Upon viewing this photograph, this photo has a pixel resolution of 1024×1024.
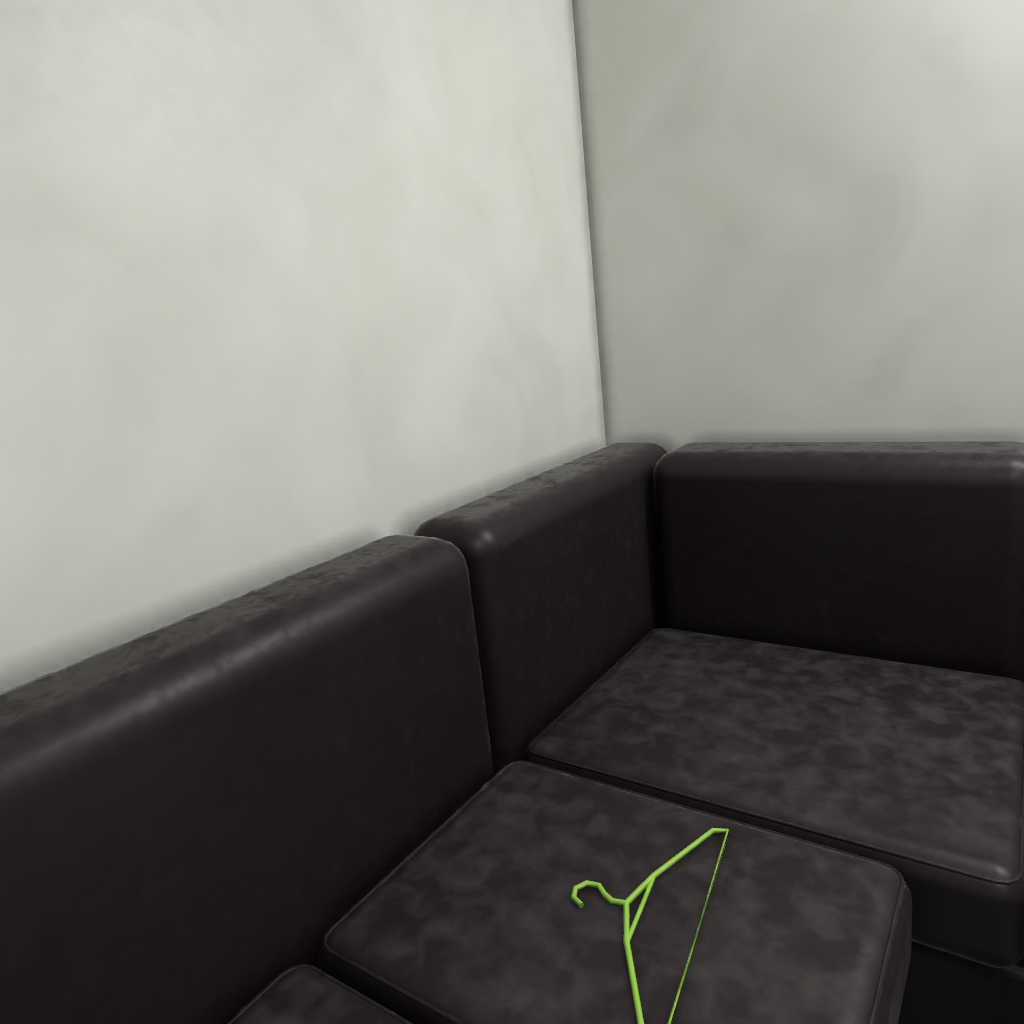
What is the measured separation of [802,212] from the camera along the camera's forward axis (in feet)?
5.418

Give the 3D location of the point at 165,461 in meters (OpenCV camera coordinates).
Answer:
(-0.471, -0.069, 1.020)

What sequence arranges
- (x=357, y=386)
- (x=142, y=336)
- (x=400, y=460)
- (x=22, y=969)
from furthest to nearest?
(x=400, y=460)
(x=357, y=386)
(x=142, y=336)
(x=22, y=969)

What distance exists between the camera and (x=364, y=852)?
1.068 m

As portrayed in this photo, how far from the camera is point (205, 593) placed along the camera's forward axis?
42.51 inches

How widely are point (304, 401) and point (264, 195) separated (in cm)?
31.1

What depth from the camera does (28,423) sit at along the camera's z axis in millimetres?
878

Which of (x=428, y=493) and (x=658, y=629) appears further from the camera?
(x=658, y=629)

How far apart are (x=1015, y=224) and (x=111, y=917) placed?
1.821 meters

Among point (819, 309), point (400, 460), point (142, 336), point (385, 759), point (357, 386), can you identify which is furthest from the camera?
point (819, 309)

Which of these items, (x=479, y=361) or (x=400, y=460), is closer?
(x=400, y=460)

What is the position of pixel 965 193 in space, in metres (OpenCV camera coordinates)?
(0.894, -0.628, 1.481)

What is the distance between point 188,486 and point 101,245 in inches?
12.72

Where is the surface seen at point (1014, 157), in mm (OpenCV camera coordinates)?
(953, -673, 1425)

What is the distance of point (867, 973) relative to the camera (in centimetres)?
84.1

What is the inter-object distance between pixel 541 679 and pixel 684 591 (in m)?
0.514

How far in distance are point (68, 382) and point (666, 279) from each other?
1.386 meters

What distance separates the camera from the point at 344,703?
1.022 metres

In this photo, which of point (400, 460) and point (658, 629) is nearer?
point (400, 460)

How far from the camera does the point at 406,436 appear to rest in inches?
55.52

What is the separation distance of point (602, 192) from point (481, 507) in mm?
972

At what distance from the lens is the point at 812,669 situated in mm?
1528

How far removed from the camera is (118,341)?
960 mm
